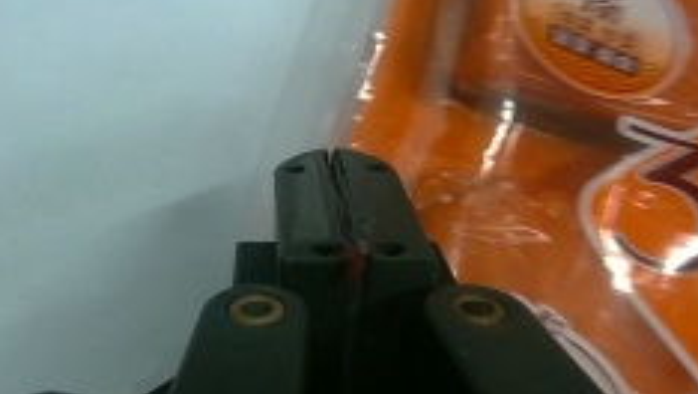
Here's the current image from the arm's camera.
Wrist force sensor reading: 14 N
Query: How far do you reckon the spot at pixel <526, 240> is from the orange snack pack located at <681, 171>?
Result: About 1.4 in.
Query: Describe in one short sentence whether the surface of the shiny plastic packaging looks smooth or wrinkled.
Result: The shiny plastic packaging looks wrinkled in places.
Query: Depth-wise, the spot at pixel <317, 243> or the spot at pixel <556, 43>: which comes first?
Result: The spot at pixel <317, 243>, by the look of it.
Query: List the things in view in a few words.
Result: Black gripper, orange plastic package, pale surface
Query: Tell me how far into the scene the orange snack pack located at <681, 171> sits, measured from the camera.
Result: It's about 4.9 in away.
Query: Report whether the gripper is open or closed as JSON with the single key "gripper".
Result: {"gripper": "closed"}
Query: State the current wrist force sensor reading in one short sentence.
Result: The wrist force sensor reads 14 N.
